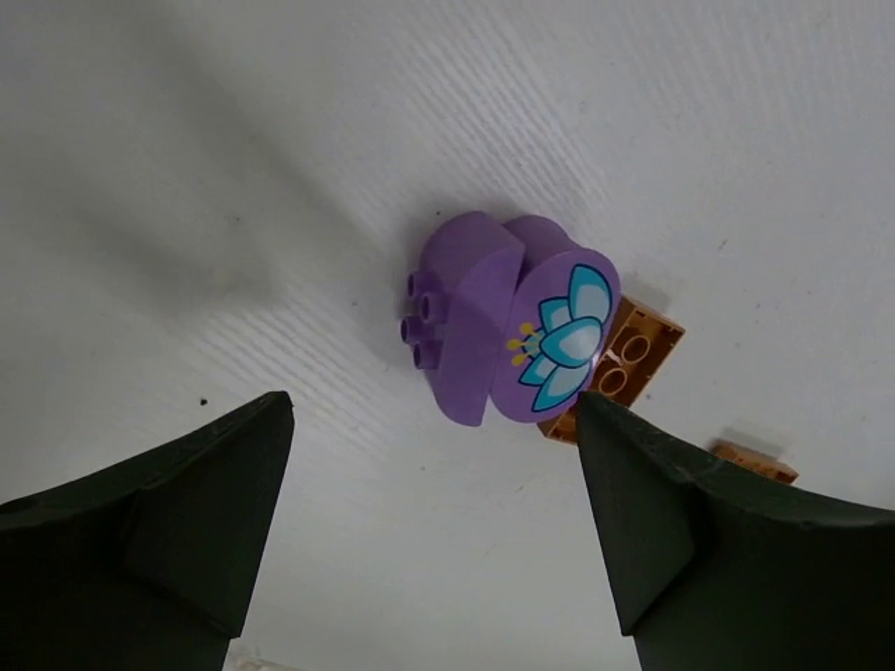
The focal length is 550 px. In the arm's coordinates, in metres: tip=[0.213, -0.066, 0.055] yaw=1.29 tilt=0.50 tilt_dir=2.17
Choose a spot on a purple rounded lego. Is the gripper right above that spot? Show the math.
Purple rounded lego: at (497, 319)
Where the gripper would land: (398, 345)
Offset right in the image ~ 0.025 m
Offset up in the image ~ 0.014 m
Image right, in the arm's axes = (cos(yaw), sin(yaw)) = (cos(1.29), sin(1.29)) = (0.277, 0.961)
Image up, in the arm's axes = (-sin(yaw), cos(yaw)) = (-0.961, 0.277)
Move = offset right * image right + offset up * image up = 0.025 * (0.277, 0.961) + 0.014 * (-0.961, 0.277) = (-0.007, 0.028) m
Goal = tip + move = (0.213, -0.066) + (-0.007, 0.028) = (0.206, -0.038) m
Length of the move = sqrt((-0.007)**2 + 0.028**2) = 0.029 m
Lined up (within 0.02 m)? 0.029 >= 0.02, so no
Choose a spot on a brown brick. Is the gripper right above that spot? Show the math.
Brown brick: at (627, 361)
Where the gripper would land: (398, 345)
Offset right in the image ~ 0.091 m
Offset up in the image ~ -0.026 m
Image right, in the arm's axes = (cos(yaw), sin(yaw)) = (cos(1.29), sin(1.29)) = (0.277, 0.961)
Image up, in the arm's axes = (-sin(yaw), cos(yaw)) = (-0.961, 0.277)
Move = offset right * image right + offset up * image up = 0.091 * (0.277, 0.961) + (-0.026) * (-0.961, 0.277) = (0.050, 0.080) m
Goal = tip + move = (0.213, -0.066) + (0.050, 0.080) = (0.263, 0.014) m
Length of the move = sqrt(0.050**2 + 0.080**2) = 0.094 m
Lined up (within 0.02 m)? 0.094 >= 0.02, so no
